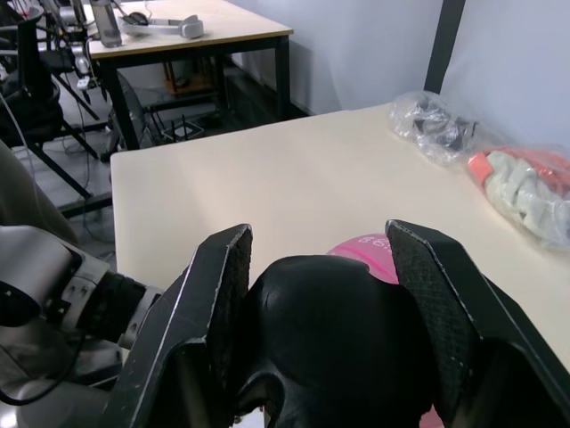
i need the depth for the surface at (434,346)
(in inches) Roughly is fine.
3
Report the depth value at the surface at (515,167). (in inches) Roughly is fine.
24
Would you say the surface at (432,102) lies more than 70 in from where the camera is? Return a boolean.
False
Camera distance of the surface at (456,158) (inches)? Roughly is fine.
28
Find the depth of the surface at (309,267). (in inches) Roughly is fine.
3
how far away is the surface at (262,328) from the camera in this shot
(in inches) Roughly is fine.
3
